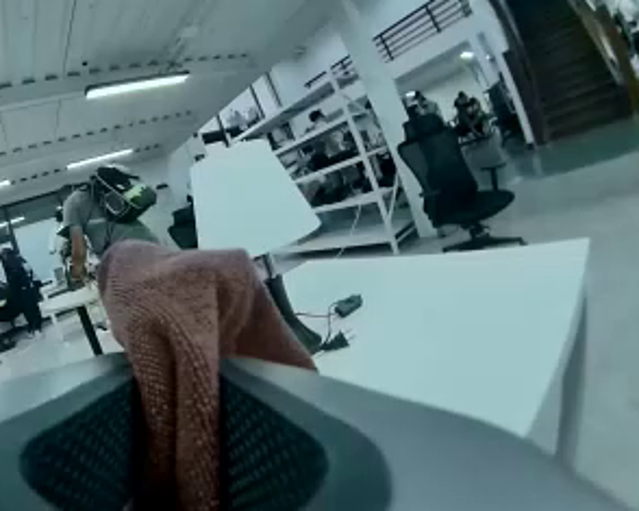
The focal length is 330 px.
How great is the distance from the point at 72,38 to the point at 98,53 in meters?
0.432

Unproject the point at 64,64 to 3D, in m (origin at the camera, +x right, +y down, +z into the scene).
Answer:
(-2.310, -1.838, 2.106)

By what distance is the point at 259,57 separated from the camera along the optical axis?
3943mm

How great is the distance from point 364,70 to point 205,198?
3439 millimetres

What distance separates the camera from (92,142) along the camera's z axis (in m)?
3.858

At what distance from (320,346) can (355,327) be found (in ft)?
0.277

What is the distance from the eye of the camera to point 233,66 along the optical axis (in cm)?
383.7

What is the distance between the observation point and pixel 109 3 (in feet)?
5.688

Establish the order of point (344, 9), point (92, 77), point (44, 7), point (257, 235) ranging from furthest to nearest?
point (344, 9) > point (92, 77) > point (44, 7) > point (257, 235)

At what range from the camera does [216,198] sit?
515 mm

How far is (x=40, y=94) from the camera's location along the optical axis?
2.130 meters

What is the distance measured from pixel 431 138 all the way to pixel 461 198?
0.514 metres

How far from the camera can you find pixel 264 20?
127.70 inches

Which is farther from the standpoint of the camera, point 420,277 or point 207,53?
point 207,53

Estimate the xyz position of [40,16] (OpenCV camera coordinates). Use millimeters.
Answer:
(-1927, -1797, 1396)

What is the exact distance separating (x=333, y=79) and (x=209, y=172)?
299.6cm

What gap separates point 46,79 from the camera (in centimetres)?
216.0

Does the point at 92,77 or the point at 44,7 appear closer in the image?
the point at 44,7

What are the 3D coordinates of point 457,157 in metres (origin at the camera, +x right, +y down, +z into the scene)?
(1.099, -0.705, 2.606)

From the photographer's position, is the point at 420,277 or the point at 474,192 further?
the point at 474,192

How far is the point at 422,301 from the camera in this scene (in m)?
0.662

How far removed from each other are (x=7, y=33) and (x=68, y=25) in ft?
1.732

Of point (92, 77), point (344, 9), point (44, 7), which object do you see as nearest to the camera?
point (44, 7)
